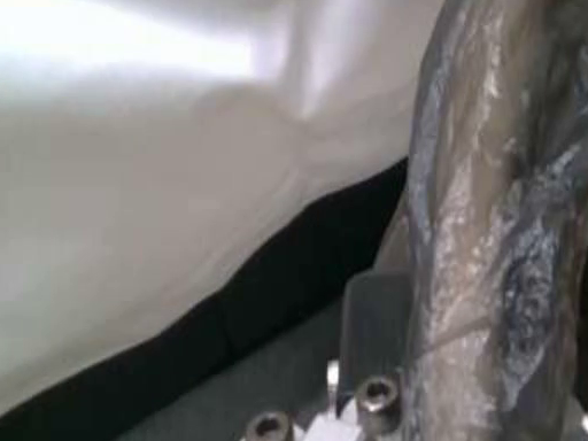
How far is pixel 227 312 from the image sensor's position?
1.301ft

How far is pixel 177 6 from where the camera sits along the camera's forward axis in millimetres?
194

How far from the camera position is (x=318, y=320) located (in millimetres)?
440

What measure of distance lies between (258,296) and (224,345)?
3.9 centimetres

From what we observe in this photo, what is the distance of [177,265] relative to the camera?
25.7 cm

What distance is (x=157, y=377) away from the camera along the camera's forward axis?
39.7 cm

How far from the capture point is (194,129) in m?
0.215

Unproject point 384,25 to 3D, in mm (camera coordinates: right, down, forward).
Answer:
(39, -62, 235)

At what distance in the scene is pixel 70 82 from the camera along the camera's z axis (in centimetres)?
18.6

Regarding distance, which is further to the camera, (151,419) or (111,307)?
(151,419)

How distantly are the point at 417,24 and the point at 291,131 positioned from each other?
6.6 centimetres

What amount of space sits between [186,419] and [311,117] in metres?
0.236

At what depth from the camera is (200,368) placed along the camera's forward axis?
1.353ft

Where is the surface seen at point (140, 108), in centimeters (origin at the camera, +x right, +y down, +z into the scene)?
(-5.1, -2.8, 20.0)

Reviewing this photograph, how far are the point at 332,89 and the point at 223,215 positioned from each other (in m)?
0.063

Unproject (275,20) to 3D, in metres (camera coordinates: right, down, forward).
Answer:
(-0.006, -0.055, 0.212)

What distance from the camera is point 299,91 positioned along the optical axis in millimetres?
230

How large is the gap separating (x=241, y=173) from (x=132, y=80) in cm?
5.9

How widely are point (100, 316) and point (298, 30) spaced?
0.121 meters
